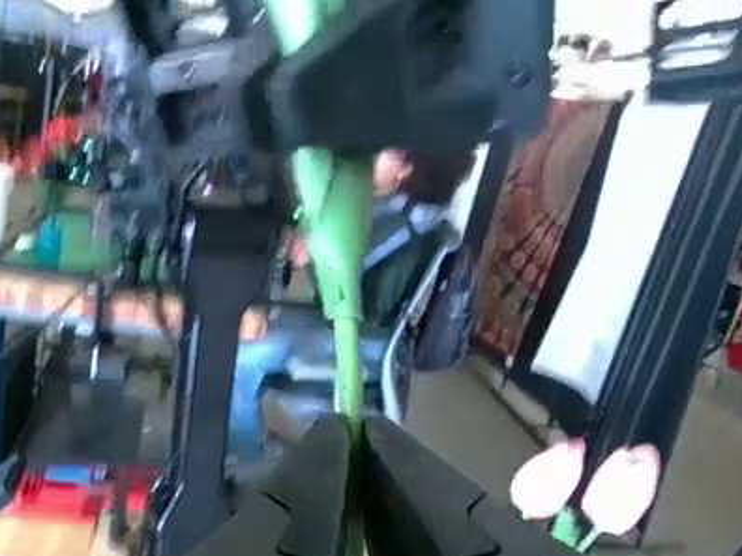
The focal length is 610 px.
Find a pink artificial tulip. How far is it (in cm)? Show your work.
Location: (546, 480)
Endpoints: (532, 458), (570, 495)
Apparent size = √((570 - 532)² + (495 - 458)²) = 53 px
Physical size ≈ 3.2 cm
Distance from the camera = focal length × physical size / apparent size = 610 × 3.2 / 53 = 36.8 cm
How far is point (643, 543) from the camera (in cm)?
251.5
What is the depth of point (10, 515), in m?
0.69
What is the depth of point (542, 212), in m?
3.30
